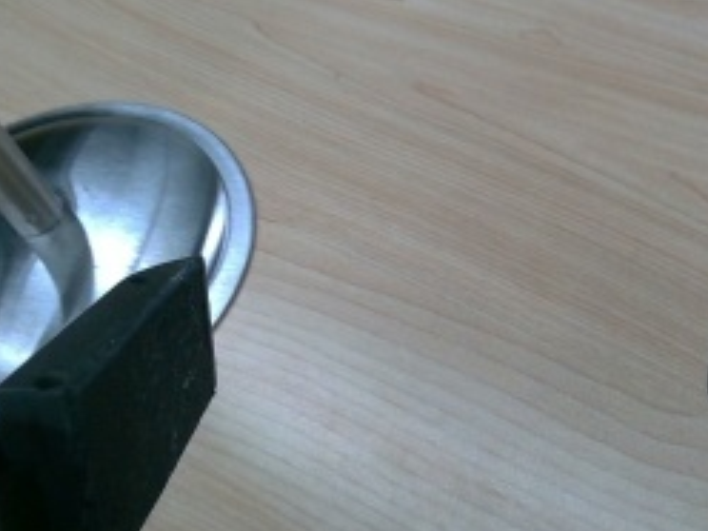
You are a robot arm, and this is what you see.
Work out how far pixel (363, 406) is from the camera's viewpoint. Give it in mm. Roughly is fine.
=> Maybe 204 mm.
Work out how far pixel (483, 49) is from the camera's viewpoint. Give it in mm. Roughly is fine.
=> Maybe 288 mm.
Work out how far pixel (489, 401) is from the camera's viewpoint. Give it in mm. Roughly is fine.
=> Maybe 200 mm.
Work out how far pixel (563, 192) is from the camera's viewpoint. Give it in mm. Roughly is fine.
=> Maybe 241 mm.
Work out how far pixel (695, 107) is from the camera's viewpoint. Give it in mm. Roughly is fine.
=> Maybe 258 mm.
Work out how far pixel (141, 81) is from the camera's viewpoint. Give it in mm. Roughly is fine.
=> Maybe 294 mm.
